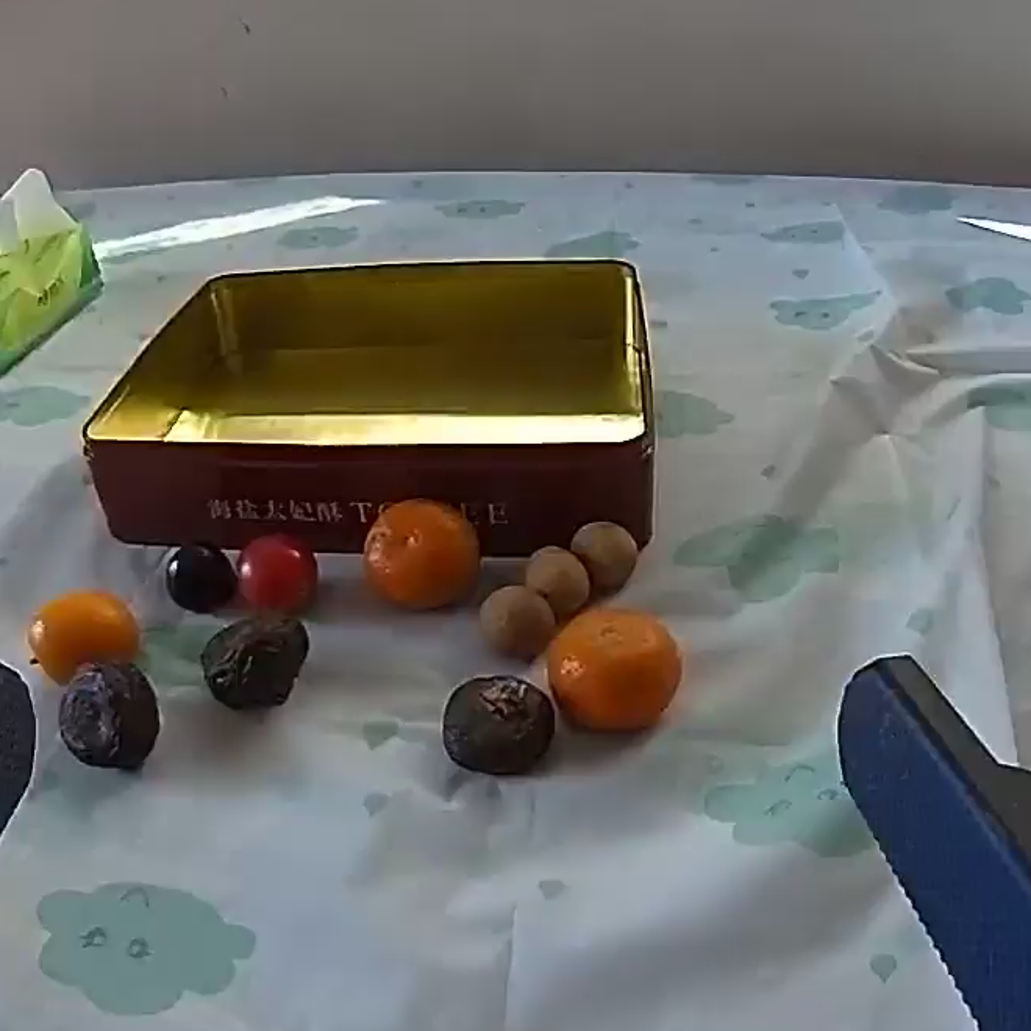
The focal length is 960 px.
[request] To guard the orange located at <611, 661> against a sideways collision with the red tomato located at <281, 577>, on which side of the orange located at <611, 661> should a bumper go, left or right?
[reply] left
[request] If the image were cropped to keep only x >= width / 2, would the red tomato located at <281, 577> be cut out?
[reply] yes
